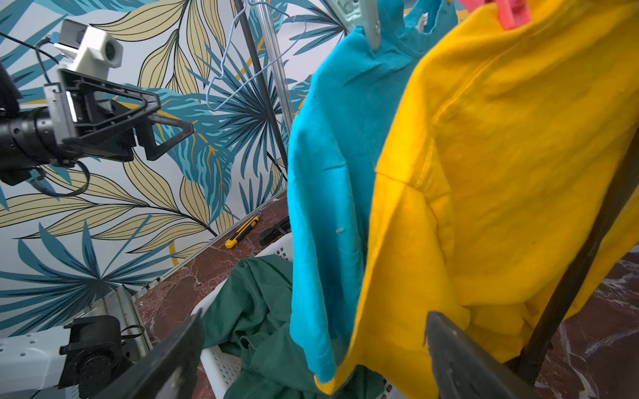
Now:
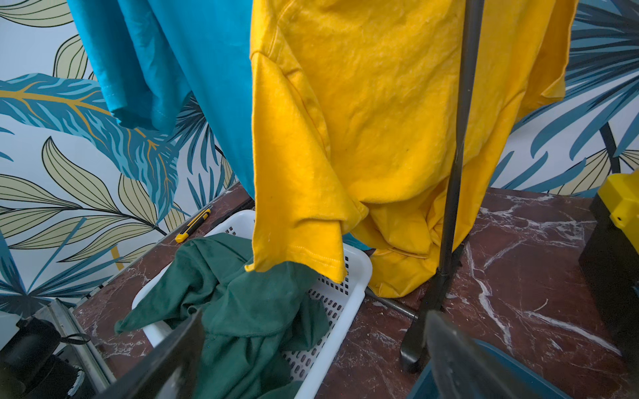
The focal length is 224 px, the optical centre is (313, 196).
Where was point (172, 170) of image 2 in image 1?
[226, 175]
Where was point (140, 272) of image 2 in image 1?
[192, 273]
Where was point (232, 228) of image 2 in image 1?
[282, 249]
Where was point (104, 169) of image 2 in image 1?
[170, 171]
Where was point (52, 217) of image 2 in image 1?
[125, 212]
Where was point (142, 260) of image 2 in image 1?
[194, 261]
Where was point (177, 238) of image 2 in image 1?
[226, 244]
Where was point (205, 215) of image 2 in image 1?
[253, 223]
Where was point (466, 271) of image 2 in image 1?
[558, 354]
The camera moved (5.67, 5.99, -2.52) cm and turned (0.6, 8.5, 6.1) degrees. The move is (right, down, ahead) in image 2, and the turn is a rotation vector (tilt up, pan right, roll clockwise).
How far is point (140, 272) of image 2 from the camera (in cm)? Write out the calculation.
Match in image 1: (192, 273)
Lens distortion: small
Corrected for the turn = (192, 273) rotated by (-0.6, -8.5, -6.1) degrees = (155, 299)
Disparity in y = 299 - 272 = 27 px
Pixels from centre = 299 - 196 = 103 px
Depth = (focal length * move down - pixels from centre * move ahead) / disparity = (224 * 5.99 - 103 * (-2.52)) / 27 = (1341.76 - (-259.56)) / 27 = 1601.32 / 27 = 59.3 cm
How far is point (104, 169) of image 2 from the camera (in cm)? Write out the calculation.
Match in image 1: (170, 171)
Lens distortion: small
Corrected for the turn = (170, 171) rotated by (-0.6, -8.5, -6.1) degrees = (116, 190)
Disparity in y = 190 - 169 = 21 px
Pixels from centre = 190 - 196 = -6 px
Depth = (focal length * move down - pixels from centre * move ahead) / disparity = (224 * 5.99 - (-6) * (-2.52)) / 21 = (1341.76 - 15.12) / 21 = 1326.64 / 21 = 63.2 cm
